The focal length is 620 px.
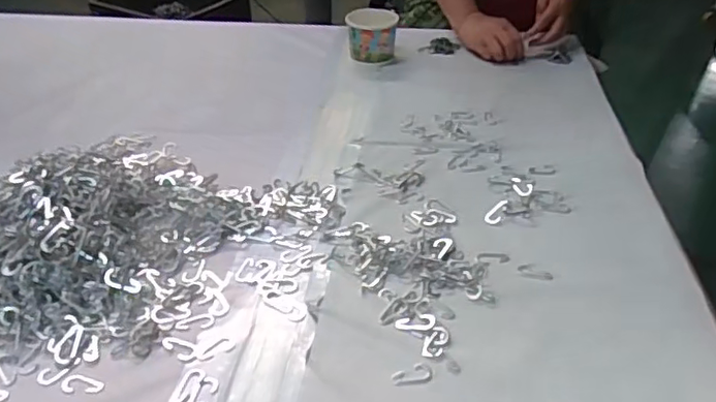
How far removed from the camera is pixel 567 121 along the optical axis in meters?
0.943

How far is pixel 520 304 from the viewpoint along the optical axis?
2.041 ft

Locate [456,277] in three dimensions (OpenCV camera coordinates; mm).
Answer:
(104, 81, 655)

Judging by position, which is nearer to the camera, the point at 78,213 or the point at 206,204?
the point at 78,213

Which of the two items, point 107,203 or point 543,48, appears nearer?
point 107,203

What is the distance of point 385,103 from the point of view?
1.013 metres

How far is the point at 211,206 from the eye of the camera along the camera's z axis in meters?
0.740

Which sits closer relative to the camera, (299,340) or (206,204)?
(299,340)

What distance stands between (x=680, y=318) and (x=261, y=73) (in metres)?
0.822

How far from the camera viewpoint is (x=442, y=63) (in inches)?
44.78

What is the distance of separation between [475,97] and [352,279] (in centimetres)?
48.8

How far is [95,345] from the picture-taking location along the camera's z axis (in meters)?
0.590

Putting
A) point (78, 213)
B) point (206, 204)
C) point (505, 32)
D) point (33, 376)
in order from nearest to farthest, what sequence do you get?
point (33, 376), point (78, 213), point (206, 204), point (505, 32)

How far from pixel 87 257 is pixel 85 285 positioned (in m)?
0.029

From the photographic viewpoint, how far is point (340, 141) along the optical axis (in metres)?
0.908

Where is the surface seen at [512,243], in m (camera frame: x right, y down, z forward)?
(0.177, 0.048, 0.707)

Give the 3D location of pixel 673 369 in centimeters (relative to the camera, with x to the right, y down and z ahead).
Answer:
(27.5, 14.7, 54.1)

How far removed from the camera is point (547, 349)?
1.867ft

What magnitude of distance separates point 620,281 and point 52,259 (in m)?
0.582

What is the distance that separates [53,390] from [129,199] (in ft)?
0.833

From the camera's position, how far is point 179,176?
2.698ft

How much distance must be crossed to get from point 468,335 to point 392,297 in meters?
0.089

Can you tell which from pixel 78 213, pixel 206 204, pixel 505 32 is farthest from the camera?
pixel 505 32
